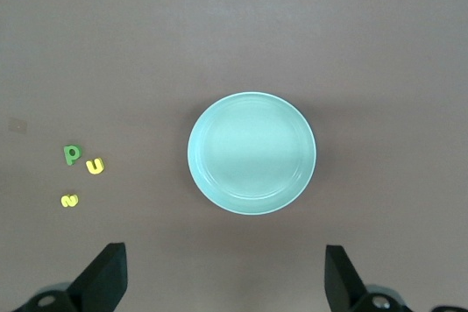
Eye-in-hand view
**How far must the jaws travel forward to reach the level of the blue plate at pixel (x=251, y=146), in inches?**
15.1 in.

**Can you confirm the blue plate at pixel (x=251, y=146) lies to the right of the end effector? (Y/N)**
Y.

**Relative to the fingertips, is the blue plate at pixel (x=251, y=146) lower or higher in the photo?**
Higher.

